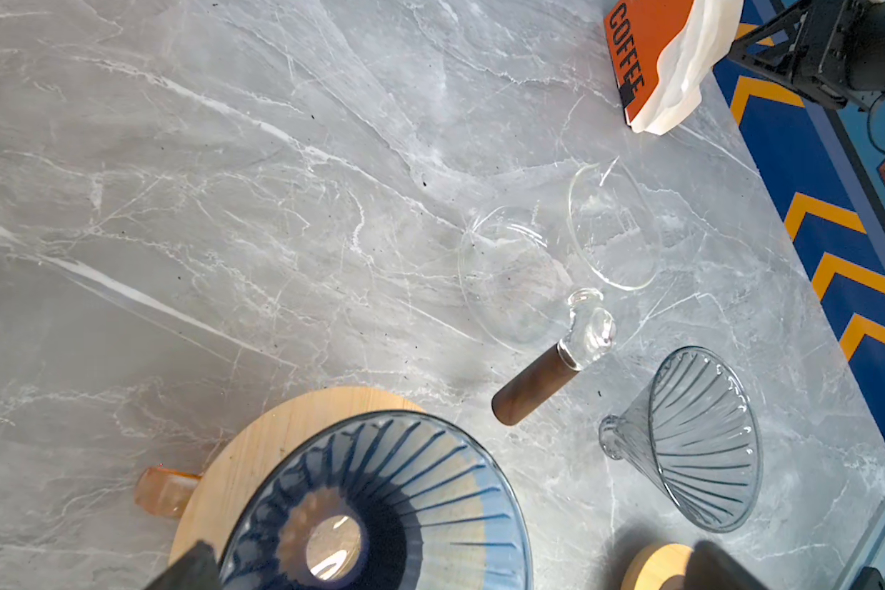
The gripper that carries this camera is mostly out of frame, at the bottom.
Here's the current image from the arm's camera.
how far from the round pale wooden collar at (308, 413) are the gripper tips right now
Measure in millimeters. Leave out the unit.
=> 107
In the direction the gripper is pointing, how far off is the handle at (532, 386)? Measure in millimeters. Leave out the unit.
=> 170
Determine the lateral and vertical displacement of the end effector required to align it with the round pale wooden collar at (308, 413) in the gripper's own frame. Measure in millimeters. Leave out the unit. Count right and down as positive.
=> -54, 33
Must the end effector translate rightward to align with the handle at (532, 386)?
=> Yes.
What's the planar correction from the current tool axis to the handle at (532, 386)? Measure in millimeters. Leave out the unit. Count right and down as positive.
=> 48, 85
